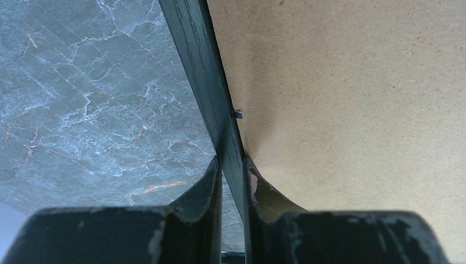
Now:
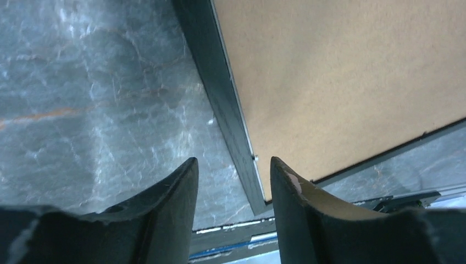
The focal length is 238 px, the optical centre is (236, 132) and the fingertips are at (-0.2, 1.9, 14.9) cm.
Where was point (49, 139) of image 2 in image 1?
[177, 194]
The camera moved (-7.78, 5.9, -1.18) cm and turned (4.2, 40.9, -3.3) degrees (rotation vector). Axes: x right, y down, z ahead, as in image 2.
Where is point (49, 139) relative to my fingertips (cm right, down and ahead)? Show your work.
Same point in image 1: (177, 194)
Lens distortion: small
Without the rotation = (177, 194) rotated by (-4.2, -40.9, 3.3) degrees = (-119, 252)
Parallax in x = -119 - 49 = -168 px
Pixels from centre = -119 - 236 = -355 px
Depth = (focal length * move right - pixels from centre * move ahead) / parallax = (238 * (-7.78) - (-355) * (-1.18)) / (-168) = (-1851.64 - 418.9) / (-168) = -2270.54 / (-168) = 13.5 cm
Right of the camera: about -10.8 cm
Down from the camera: about 0.4 cm
Offset = (right, down, depth) - fingertips = (-10.8, 0.4, 13.5) - (-0.2, 1.9, 14.9) = (-10.6, -1.5, -1.4) cm
Is that point where the fingertips would close? no
